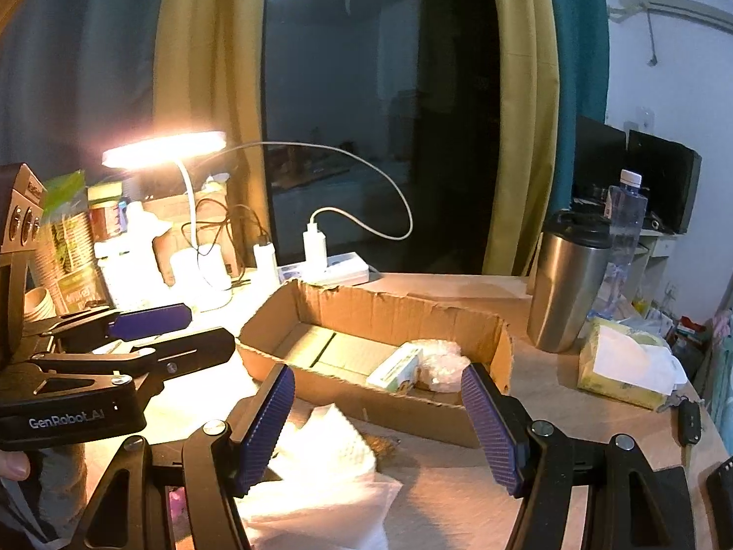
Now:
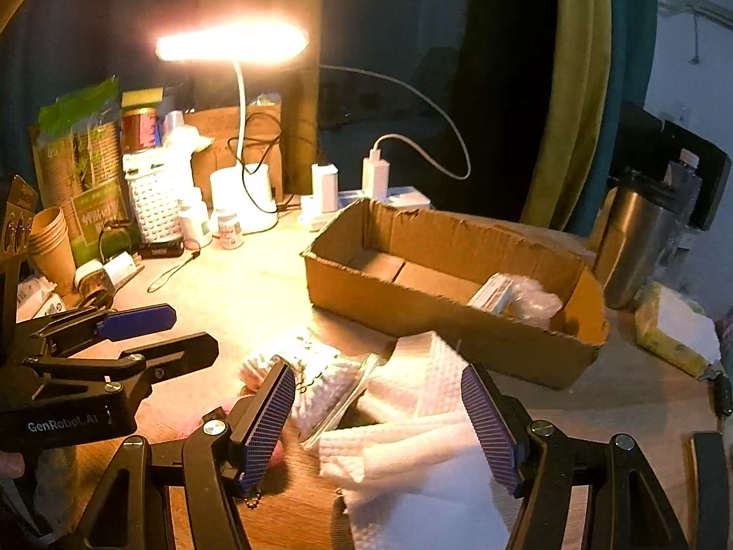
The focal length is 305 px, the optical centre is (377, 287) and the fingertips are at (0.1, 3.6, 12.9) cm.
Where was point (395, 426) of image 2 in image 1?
[296, 482]
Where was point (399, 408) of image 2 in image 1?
[300, 469]
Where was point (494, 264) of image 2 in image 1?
[413, 329]
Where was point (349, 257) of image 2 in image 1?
[281, 336]
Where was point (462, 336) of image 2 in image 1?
[365, 406]
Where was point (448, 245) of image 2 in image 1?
[369, 316]
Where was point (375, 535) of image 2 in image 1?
out of view
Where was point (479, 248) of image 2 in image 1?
[398, 316]
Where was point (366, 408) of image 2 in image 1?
[274, 468]
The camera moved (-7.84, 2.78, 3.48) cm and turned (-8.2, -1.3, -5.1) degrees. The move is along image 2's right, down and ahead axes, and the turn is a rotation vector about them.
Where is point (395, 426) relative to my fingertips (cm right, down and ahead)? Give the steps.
Same point in image 1: (296, 482)
Lens distortion: too large to triangulate
Depth by eye ≈ 15.6 cm
Right of the camera ≈ 1.0 cm
Down from the camera ≈ 7.7 cm
Offset = (right, down, depth) - fingertips = (1.0, 7.7, 15.6) - (0.1, 3.6, 12.9) = (0.9, 4.1, 2.7) cm
If I closed now, would that point be between the fingertips? no
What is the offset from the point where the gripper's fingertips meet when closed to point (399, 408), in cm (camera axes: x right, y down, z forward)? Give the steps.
Same point in image 1: (300, 469)
Lens distortion: too large to triangulate
Depth by eye ≈ 18.5 cm
Right of the camera ≈ 1.4 cm
Down from the camera ≈ 7.8 cm
Offset = (right, down, depth) - fingertips = (1.4, 7.8, 18.5) - (0.1, 3.6, 12.9) = (1.3, 4.2, 5.6) cm
If I closed now, would that point be between the fingertips? no
